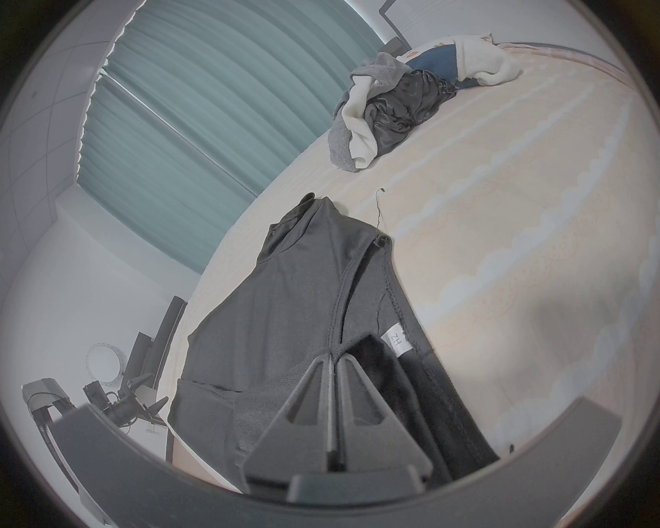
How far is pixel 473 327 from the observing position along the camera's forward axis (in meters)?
0.077

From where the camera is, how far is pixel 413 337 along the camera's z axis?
0.096 meters

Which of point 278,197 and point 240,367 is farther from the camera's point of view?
point 278,197

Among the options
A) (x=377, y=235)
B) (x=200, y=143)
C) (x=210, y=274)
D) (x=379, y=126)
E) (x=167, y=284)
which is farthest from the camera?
(x=167, y=284)

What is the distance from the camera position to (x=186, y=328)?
0.629m

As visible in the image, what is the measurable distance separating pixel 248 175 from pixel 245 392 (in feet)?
5.560

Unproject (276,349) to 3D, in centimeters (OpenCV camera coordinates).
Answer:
(-5.4, 8.7, 16.7)

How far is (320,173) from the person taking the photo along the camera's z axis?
17.15 inches

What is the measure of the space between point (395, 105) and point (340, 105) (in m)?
0.136

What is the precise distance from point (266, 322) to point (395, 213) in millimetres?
198

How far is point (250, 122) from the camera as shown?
3.660ft

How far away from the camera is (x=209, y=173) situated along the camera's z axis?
134.2cm

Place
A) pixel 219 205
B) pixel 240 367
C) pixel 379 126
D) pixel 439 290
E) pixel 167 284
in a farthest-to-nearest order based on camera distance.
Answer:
pixel 167 284 > pixel 219 205 > pixel 379 126 > pixel 240 367 > pixel 439 290

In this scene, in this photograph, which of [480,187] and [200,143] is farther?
[200,143]

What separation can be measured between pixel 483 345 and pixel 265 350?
199 millimetres

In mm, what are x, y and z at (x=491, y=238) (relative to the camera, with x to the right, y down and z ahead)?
(107, -17, 92)

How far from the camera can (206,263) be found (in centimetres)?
211.5

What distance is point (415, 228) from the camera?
142 mm

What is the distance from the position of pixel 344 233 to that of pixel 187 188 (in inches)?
78.86

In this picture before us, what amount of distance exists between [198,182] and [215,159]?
298 mm

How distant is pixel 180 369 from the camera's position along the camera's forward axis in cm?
42.1

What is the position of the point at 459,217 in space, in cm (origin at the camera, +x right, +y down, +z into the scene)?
(10.0, -3.5, 11.7)

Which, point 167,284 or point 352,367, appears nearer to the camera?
point 352,367
